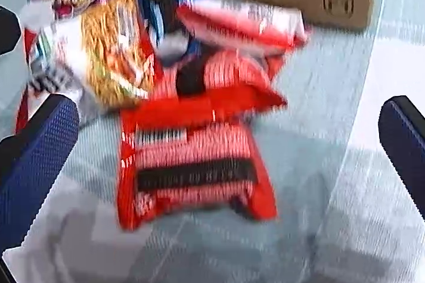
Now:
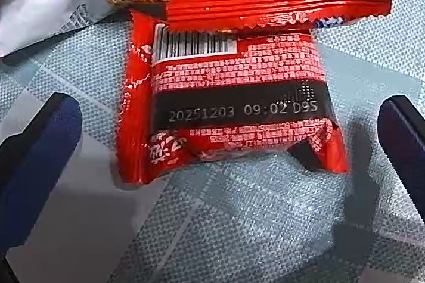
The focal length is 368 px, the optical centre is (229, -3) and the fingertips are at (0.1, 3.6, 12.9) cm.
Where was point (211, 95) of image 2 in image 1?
[169, 170]
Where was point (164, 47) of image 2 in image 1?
[141, 136]
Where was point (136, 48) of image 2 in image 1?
[125, 136]
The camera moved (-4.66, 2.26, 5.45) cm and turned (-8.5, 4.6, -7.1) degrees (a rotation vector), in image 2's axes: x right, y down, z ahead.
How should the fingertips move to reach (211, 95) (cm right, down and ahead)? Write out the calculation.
Match in image 1: (169, 170)
Lens distortion: too large to triangulate
Depth by eye: about 12.0 cm
Right of the camera = (x - centre x) * depth / focal length = (211 - 229) * 12.0 / 368 = -0.6 cm
Down from the camera = (y - centre y) * depth / focal length = (95 - (-3)) * 12.0 / 368 = 3.2 cm
From the fingertips = (right, down, depth) - fingertips = (-0.6, 3.2, 12.0) - (0.1, 3.6, 12.9) = (-0.7, -0.4, -0.9) cm
Between the fingers? yes
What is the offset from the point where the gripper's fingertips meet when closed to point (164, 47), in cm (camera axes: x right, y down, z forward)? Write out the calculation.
Match in image 1: (141, 136)
Lens distortion: too large to triangulate
Depth by eye: about 13.4 cm
Right of the camera = (x - centre x) * depth / focal length = (164 - 229) * 13.4 / 368 = -2.4 cm
Down from the camera = (y - centre y) * depth / focal length = (47 - (-3)) * 13.4 / 368 = 1.8 cm
From the fingertips = (right, down, depth) - fingertips = (-2.4, 1.8, 13.4) - (0.1, 3.6, 12.9) = (-2.5, -1.8, 0.5) cm
Between the fingers? maybe
